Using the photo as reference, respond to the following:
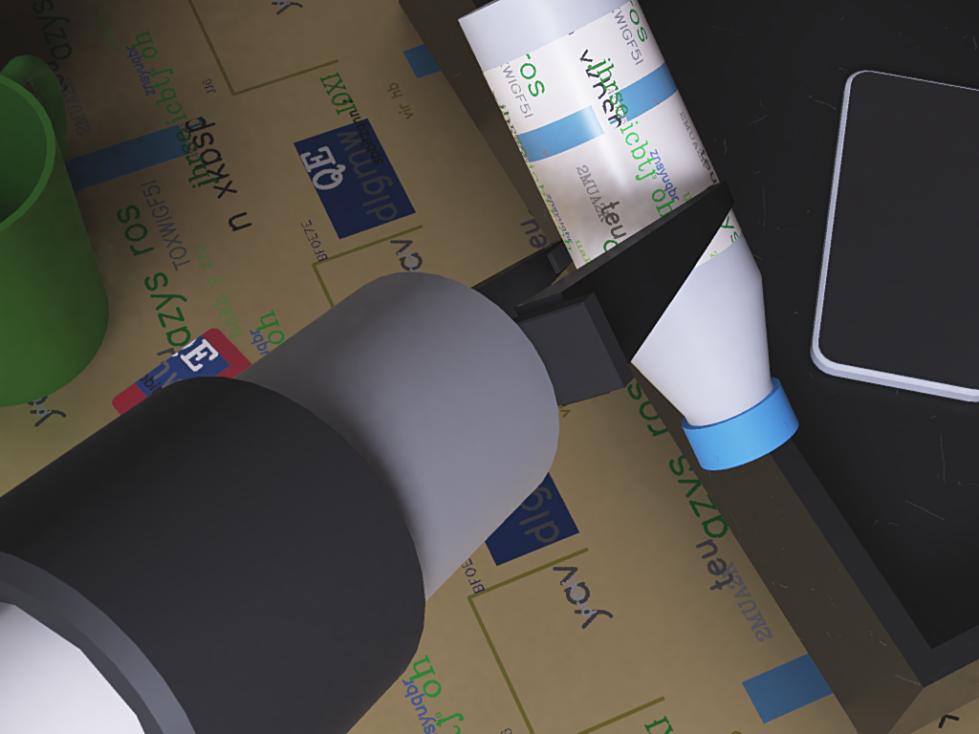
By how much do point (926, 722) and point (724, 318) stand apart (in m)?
0.243

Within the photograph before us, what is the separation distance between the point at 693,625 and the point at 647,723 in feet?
0.140

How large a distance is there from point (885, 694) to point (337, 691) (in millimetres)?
341

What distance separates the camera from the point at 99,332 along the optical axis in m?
0.682

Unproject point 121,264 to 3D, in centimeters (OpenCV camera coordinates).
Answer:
(-15.6, -4.4, 70.7)

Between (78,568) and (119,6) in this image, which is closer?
(78,568)

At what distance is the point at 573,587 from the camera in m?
0.641

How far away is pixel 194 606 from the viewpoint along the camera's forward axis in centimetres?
26.1

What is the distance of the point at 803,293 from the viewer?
27.78 inches

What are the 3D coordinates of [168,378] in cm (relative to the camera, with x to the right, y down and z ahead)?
(-13.1, 0.5, 67.9)

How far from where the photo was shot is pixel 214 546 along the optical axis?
270 mm

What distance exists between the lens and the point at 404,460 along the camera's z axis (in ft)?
1.029

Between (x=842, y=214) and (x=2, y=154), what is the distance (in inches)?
13.72

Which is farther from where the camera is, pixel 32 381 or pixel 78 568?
pixel 32 381

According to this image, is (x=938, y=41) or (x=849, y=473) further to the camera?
(x=938, y=41)

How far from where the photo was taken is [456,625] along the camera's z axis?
2.072 feet

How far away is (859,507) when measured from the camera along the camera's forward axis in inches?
25.88
